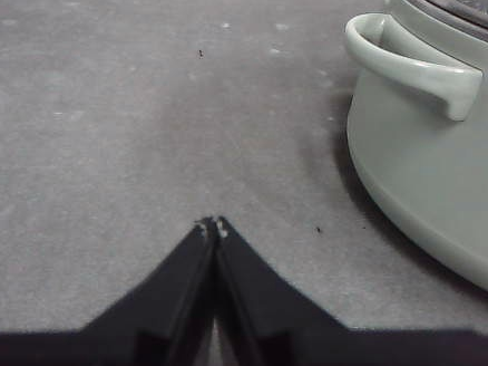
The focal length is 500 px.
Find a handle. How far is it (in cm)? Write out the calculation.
Position in the image: (448, 79)
Edges: (348, 23), (472, 100)
Size in the image = √((472 - 348)² + (100 - 23)²) = 146 px
Actual size ≈ 6.7 cm
Depth = focal length × actual size / size in the image = 500 × 6.7 / 146 = 22.9 cm
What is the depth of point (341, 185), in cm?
34.3
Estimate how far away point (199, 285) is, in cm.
10.1
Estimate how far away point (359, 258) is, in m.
0.289
